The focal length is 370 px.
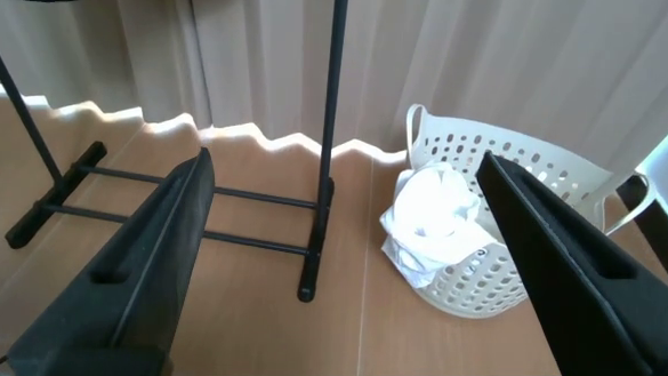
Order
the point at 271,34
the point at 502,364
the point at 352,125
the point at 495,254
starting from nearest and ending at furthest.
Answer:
1. the point at 495,254
2. the point at 502,364
3. the point at 271,34
4. the point at 352,125

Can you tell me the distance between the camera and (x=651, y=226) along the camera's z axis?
1147 millimetres

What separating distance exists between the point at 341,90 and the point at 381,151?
268mm

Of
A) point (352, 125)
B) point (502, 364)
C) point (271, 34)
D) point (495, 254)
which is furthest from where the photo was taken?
point (352, 125)

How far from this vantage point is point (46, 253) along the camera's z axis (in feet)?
2.98

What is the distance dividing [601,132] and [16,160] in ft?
5.98

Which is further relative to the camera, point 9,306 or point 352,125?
point 352,125

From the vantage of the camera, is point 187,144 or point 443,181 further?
point 187,144

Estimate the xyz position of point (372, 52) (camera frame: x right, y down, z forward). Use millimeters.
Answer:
(113, -398, 1081)

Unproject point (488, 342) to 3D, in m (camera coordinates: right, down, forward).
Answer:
(0.355, 0.355, 0.871)

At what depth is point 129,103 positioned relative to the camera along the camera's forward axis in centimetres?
128.9

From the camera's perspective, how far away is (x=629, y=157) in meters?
1.21

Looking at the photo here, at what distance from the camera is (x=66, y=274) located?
873 mm

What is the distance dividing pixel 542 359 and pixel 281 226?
70.6 cm

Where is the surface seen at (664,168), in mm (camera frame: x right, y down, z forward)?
(991, -59, 1144)

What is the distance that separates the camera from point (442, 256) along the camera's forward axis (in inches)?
25.29

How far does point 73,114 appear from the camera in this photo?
51.65 inches

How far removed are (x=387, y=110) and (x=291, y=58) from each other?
1.111 ft

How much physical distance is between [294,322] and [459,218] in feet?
1.46

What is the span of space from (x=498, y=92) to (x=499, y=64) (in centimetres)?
8.6

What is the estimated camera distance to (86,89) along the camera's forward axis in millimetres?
1265

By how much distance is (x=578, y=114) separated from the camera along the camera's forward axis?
1119mm
